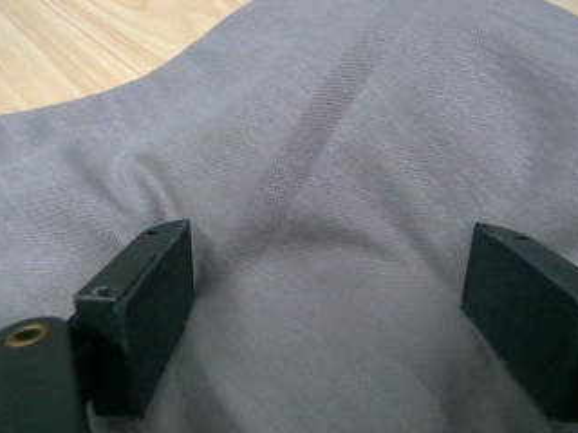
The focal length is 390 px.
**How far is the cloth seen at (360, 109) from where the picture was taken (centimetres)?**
11.2 centimetres

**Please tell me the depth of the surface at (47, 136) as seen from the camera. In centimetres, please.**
13.6 centimetres

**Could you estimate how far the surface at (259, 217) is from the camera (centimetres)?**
9.9 centimetres

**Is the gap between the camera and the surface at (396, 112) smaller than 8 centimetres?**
no

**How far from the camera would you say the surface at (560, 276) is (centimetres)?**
6.9 centimetres

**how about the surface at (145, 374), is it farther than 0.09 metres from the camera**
no

